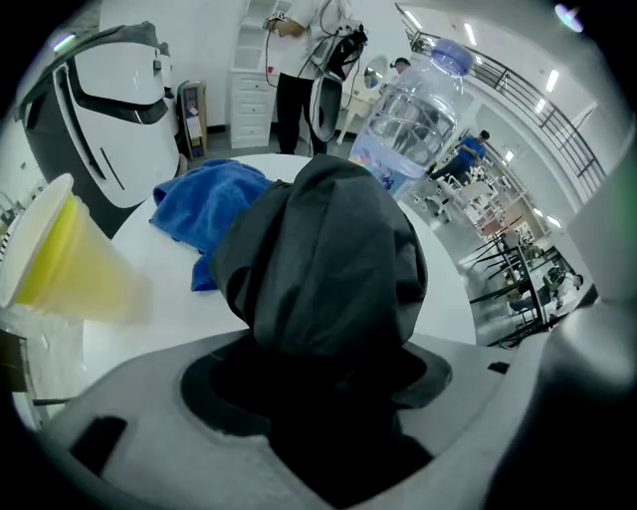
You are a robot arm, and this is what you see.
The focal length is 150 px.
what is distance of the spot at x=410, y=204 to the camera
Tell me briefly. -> The spot at x=410, y=204 has a depth from the camera of 5.8 feet.
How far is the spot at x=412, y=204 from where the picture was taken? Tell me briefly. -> The spot at x=412, y=204 sits 5.9 feet from the camera.
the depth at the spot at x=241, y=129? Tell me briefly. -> In this image, the depth of the spot at x=241, y=129 is roughly 3.6 feet.
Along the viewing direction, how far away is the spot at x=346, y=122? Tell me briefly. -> The spot at x=346, y=122 is at a depth of 5.5 feet.
